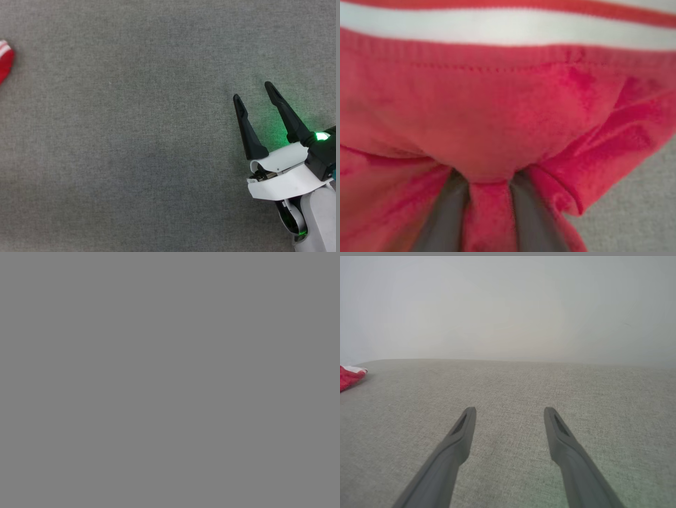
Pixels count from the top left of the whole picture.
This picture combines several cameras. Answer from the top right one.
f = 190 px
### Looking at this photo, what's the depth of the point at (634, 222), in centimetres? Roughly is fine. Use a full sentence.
The point at (634, 222) lies at roughly 11 centimetres from the camera.

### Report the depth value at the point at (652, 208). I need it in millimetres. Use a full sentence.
The depth of the point at (652, 208) is 107 millimetres.

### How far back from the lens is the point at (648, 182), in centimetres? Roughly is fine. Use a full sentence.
Seen from the camera, the point at (648, 182) lies at a depth of 11 centimetres.

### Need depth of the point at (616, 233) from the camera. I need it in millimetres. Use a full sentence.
Seen from the camera, the point at (616, 233) lies at a depth of 104 millimetres.

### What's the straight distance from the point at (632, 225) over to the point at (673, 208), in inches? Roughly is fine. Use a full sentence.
The straight-line distance between the point at (632, 225) and the point at (673, 208) is 1 inch.

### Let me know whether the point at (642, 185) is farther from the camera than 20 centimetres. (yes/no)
no

